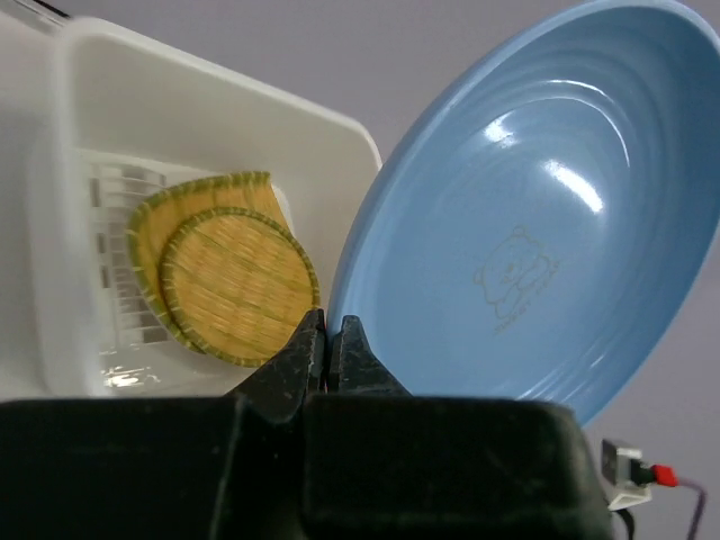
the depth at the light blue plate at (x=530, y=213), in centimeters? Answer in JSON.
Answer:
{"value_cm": 17.7}
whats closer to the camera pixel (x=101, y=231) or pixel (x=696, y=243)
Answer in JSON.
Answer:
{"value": "pixel (x=696, y=243)"}
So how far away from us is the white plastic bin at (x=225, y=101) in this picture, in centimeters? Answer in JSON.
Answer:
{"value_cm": 39.9}
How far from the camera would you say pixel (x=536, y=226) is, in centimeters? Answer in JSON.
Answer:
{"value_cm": 18.2}
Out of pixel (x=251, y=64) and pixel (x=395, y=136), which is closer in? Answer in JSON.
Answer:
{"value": "pixel (x=251, y=64)"}
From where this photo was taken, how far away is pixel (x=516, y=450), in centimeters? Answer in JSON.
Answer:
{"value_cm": 3.2}
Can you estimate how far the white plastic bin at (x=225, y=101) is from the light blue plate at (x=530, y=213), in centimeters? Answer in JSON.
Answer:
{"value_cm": 31.8}
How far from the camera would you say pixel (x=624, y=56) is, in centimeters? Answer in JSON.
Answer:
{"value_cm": 15.5}
